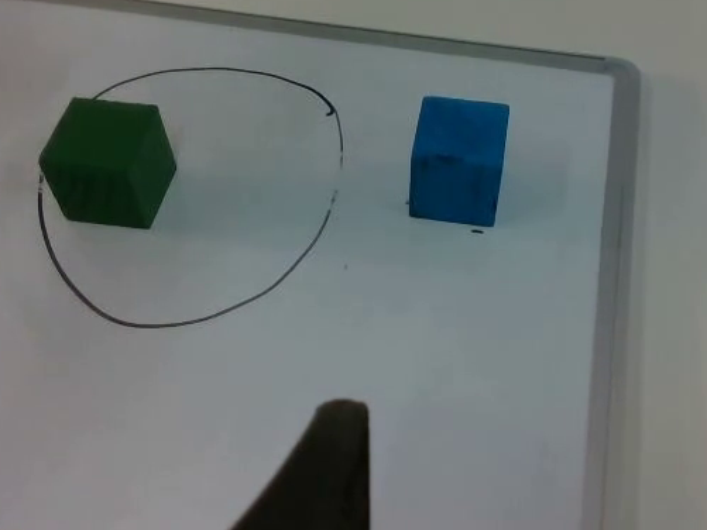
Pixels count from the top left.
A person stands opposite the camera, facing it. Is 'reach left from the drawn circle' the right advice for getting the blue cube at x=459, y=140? Yes.
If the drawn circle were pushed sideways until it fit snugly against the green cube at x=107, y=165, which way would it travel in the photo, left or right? Left.
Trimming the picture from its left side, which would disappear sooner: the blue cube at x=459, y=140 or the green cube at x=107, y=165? The green cube.
